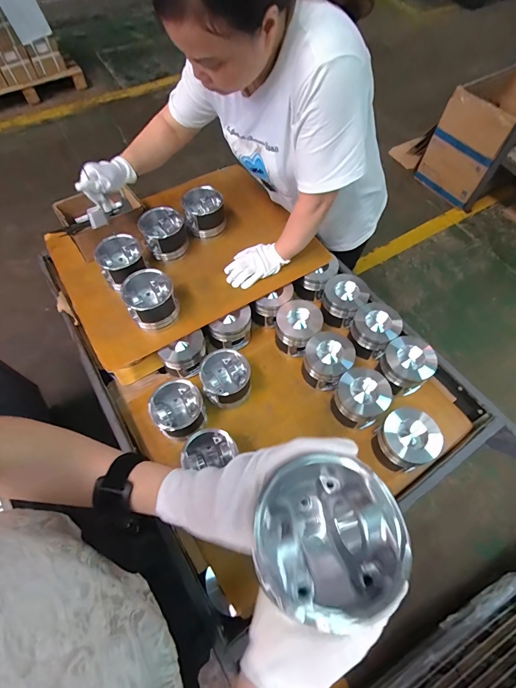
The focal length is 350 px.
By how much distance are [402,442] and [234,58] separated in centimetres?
74.8

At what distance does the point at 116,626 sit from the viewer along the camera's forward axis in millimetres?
264

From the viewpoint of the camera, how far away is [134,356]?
783mm

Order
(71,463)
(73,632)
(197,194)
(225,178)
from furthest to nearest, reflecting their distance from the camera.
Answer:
1. (225,178)
2. (197,194)
3. (71,463)
4. (73,632)

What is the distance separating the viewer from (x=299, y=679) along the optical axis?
0.893 feet

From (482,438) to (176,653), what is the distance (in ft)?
2.385

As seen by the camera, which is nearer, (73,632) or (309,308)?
(73,632)

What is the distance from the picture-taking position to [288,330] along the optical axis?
873mm

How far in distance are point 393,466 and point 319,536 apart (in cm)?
51.4

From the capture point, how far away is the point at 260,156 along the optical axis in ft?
2.409

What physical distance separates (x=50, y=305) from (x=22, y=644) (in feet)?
6.107

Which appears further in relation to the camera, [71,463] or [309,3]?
[309,3]

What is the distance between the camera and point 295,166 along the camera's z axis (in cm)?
68.5

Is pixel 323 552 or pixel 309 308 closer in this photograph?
pixel 323 552

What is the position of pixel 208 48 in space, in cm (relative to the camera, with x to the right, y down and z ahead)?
(-7.0, -41.8, 49.2)

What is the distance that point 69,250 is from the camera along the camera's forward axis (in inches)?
36.54

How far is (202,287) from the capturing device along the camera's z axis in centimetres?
90.7

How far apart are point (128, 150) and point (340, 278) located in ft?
1.958

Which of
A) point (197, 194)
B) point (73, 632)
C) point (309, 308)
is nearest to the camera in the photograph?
point (73, 632)

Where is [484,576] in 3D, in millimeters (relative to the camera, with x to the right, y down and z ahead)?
(781, 804, 1204)

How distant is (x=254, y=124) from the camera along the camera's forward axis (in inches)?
27.47

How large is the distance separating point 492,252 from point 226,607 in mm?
2129

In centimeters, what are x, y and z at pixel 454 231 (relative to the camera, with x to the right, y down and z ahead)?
(113.3, -64.7, 200.9)
